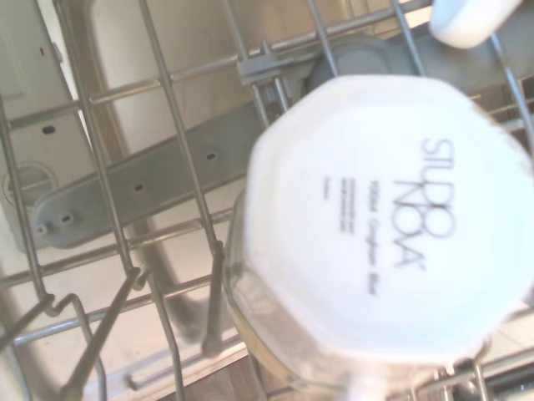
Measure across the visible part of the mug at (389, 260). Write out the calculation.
True size ≈ 6.5 cm
Edges: (389, 76), (389, 362)
Size in pixels = 362 − 76 = 286 px
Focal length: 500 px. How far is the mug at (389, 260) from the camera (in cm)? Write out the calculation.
Depth = focal length × true size / size in pixels = 500 × 6.5 / 286 = 11.4 cm
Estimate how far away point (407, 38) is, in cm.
21.5
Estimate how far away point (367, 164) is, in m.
0.112
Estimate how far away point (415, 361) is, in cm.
9.9
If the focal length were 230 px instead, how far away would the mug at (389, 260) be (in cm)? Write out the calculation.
Depth = focal length × true size / size in pixels = 230 × 6.5 / 286 = 5.2 cm
